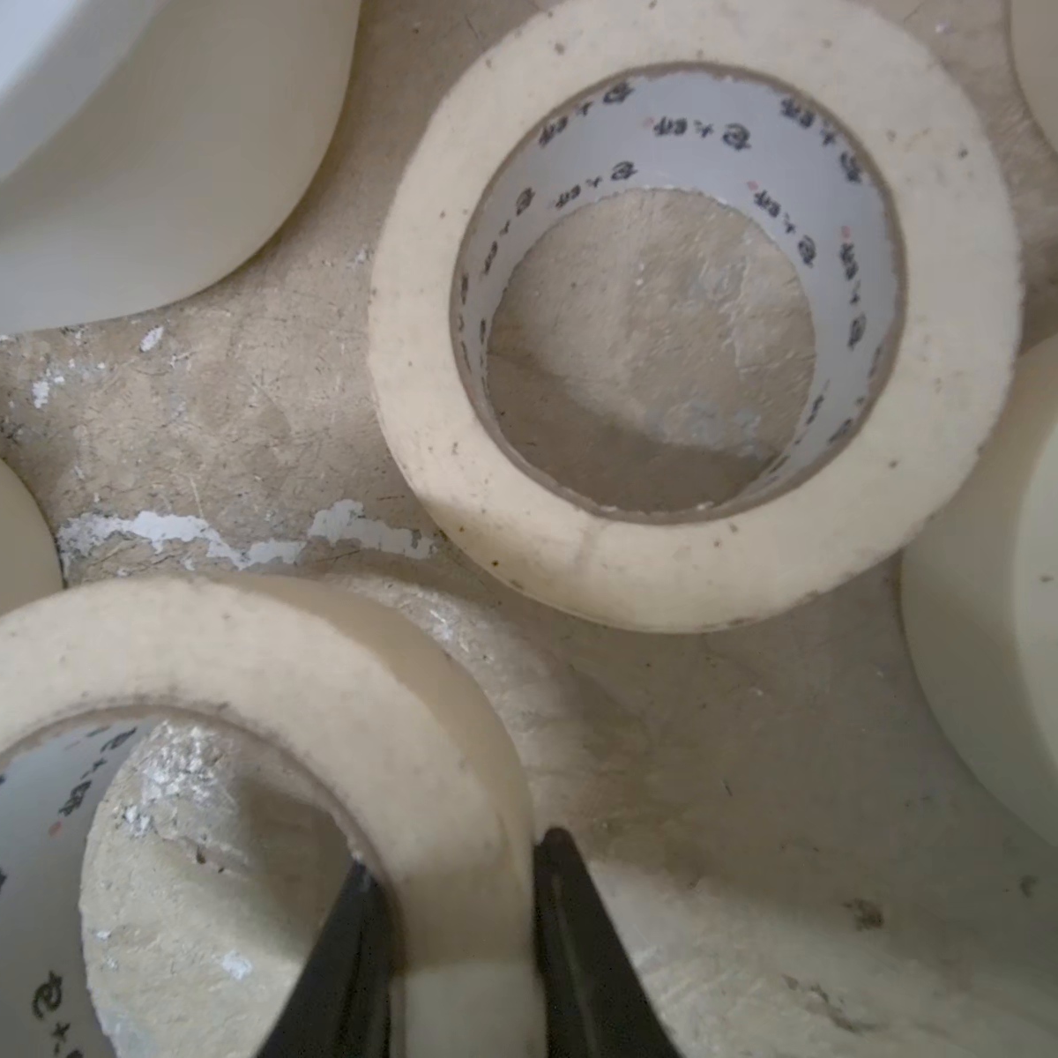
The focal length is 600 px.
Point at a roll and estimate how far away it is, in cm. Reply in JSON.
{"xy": [786, 108], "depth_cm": 11.0}
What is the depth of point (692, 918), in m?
0.14
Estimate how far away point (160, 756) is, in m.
0.17
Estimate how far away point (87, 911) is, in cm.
16.8
